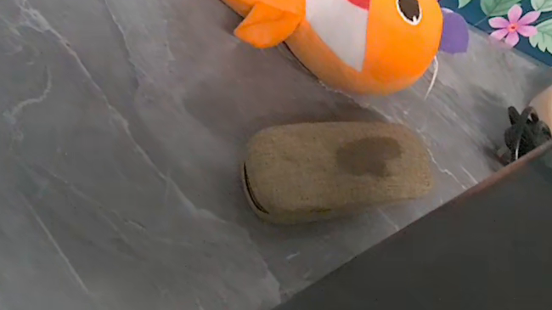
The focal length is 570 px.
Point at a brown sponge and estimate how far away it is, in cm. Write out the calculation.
Location: (319, 171)
Opposite edges: (331, 122), (342, 214)
Size in pixels = √((342 - 331)² + (214 - 122)²) = 93 px
Actual size ≈ 6.0 cm
Distance from the camera = focal length · actual size / size in pixels = 570 · 6.0 / 93 = 36.8 cm
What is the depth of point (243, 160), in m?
0.390
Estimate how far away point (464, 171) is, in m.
0.520
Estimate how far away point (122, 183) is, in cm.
33.7
